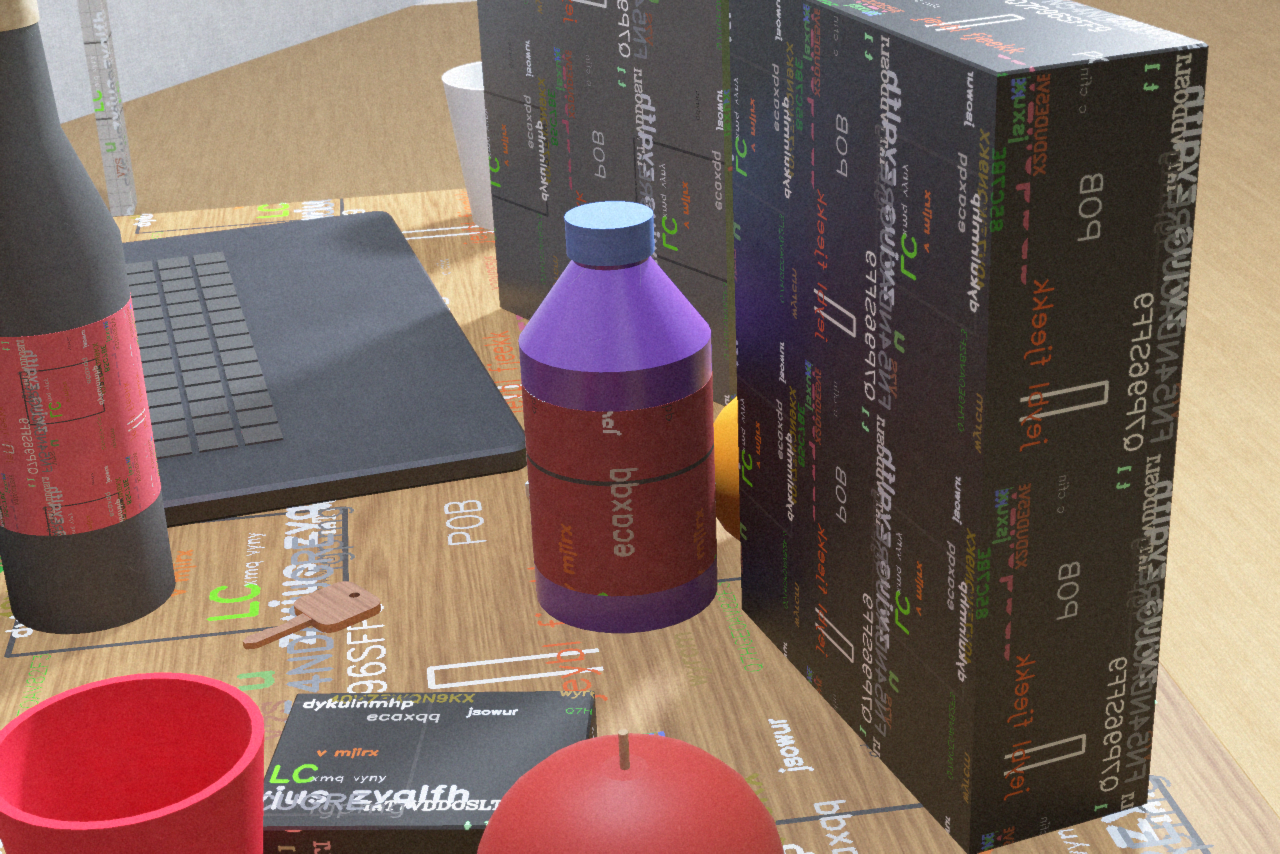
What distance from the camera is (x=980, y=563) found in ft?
1.68

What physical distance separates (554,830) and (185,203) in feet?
10.80

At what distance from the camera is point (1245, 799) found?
0.57 meters

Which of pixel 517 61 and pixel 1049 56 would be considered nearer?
pixel 1049 56

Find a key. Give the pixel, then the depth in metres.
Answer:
(323, 613), 0.690 metres

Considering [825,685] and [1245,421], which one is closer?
[825,685]

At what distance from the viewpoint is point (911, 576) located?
1.811 feet

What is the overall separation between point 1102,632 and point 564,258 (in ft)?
1.44

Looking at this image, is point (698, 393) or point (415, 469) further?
point (415, 469)

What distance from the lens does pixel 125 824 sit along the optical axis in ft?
1.46

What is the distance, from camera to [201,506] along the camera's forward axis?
0.77 metres

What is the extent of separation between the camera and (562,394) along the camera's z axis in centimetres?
64.4

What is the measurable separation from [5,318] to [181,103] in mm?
3813

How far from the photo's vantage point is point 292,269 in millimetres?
1013

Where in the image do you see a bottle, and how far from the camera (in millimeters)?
(619, 434), 644 millimeters

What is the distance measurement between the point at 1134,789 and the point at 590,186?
1.387 ft

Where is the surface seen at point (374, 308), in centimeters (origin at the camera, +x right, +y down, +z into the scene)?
(-13.2, -5.9, 95.3)

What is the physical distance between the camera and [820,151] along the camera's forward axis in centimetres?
55.6

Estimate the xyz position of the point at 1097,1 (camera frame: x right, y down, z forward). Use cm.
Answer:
(116.7, -108.5, 488.9)
